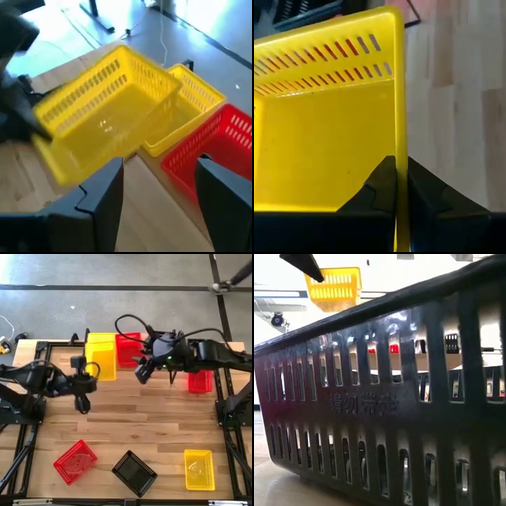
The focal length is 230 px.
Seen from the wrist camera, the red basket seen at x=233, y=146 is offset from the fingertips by 14.6 centimeters to the right.
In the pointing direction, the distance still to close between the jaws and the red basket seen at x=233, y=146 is 24.3 centimeters.
